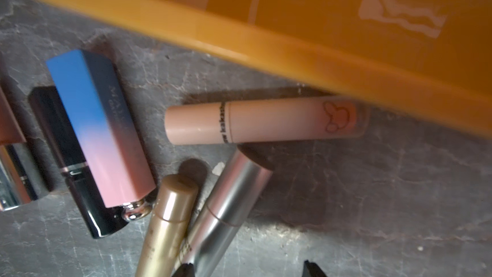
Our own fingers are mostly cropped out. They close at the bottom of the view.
**Question:** What's the left/right, up/down, in/out move that gets the jaws onto the silver lipstick at (227, 211)? A rough figure will do.
**Answer:** 0 in left, 1 in up, 1 in forward

